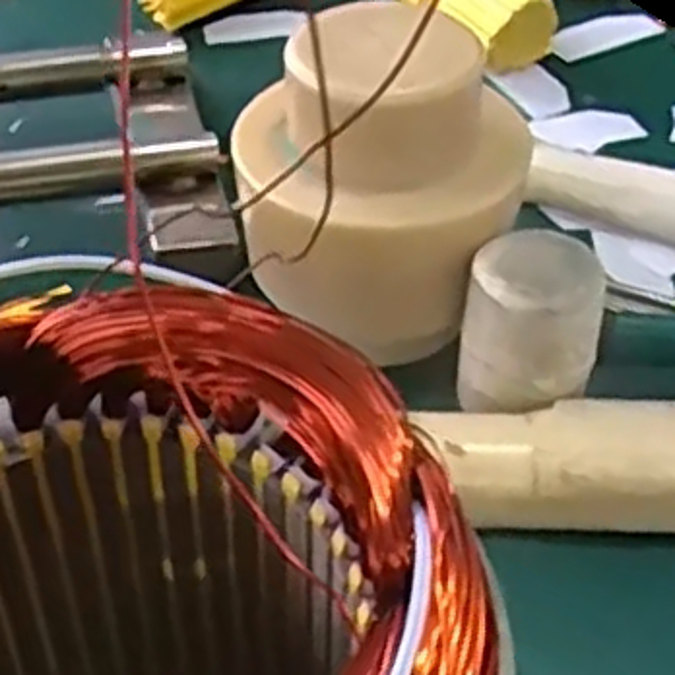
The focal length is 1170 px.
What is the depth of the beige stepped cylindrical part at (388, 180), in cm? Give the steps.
Endpoints: (455, 20), (288, 313)
True size: about 13.2 cm
Apparent size = sqrt((455 - 288)^2 + (313 - 20)^2) = 337 px
Depth = focal length * true size / apparent size = 1170 * 13.2 / 337 = 45.8 cm
